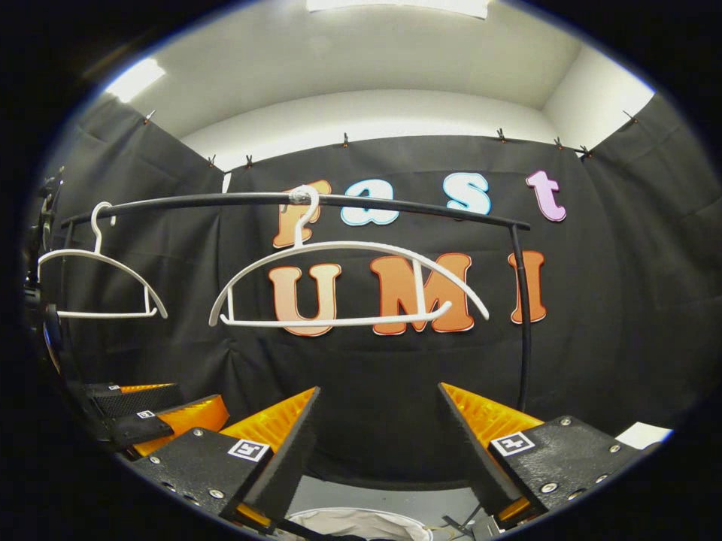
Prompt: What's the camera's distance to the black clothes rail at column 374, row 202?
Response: 34.0 centimeters

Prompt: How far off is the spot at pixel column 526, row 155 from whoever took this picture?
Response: 85.9 centimeters

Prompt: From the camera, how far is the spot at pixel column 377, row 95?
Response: 134.8 centimeters

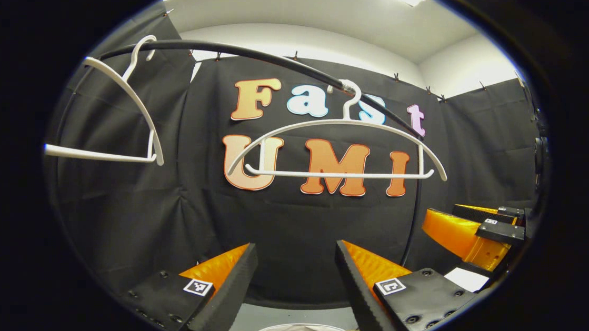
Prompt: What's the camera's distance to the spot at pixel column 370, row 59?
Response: 103.5 centimeters

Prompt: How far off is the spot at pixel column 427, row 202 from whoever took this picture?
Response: 67.0 centimeters

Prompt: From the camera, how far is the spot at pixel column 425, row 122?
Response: 89.4 centimeters

